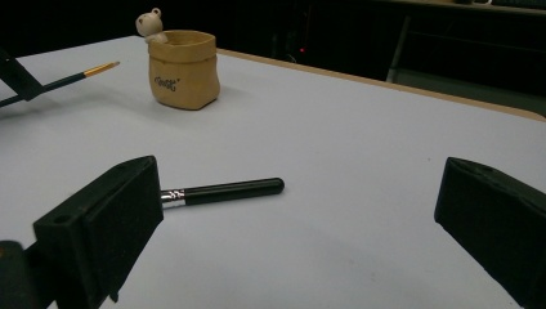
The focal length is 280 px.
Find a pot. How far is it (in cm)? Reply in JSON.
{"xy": [184, 70], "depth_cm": 30.9}
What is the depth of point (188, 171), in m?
0.24
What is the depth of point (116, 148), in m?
0.27
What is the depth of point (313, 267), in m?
0.17
